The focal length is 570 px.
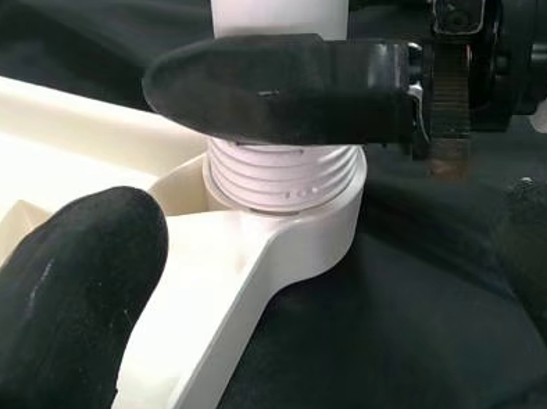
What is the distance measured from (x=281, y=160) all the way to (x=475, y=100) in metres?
0.061

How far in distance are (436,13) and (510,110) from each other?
0.032 meters

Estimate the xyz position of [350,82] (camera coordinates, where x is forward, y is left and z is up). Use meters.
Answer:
(0.125, -0.017, 0.027)

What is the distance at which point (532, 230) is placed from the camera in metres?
0.085

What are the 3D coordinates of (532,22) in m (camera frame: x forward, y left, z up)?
(0.123, -0.058, 0.041)

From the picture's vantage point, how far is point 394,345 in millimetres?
202

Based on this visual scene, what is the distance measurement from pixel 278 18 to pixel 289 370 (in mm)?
119

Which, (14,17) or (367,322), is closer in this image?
(367,322)

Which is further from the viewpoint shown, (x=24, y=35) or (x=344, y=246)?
(x=24, y=35)

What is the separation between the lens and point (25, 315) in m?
0.063

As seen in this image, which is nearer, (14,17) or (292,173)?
(292,173)

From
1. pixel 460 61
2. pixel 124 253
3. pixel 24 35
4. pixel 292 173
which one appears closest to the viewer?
pixel 124 253

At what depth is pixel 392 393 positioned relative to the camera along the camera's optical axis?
0.192m

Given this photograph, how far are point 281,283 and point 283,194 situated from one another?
4.1cm

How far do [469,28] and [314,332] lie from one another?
12.2cm

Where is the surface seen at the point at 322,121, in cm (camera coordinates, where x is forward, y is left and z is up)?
(13.0, -1.2, 1.9)

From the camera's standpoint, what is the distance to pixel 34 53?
0.296 m

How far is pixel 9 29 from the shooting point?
0.307 metres

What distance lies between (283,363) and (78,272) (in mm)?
138

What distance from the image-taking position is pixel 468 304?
210 mm

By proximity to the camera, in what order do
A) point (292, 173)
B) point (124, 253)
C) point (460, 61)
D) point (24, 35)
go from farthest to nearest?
point (24, 35)
point (292, 173)
point (460, 61)
point (124, 253)

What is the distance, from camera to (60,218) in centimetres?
8.1

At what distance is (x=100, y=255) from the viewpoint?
77mm
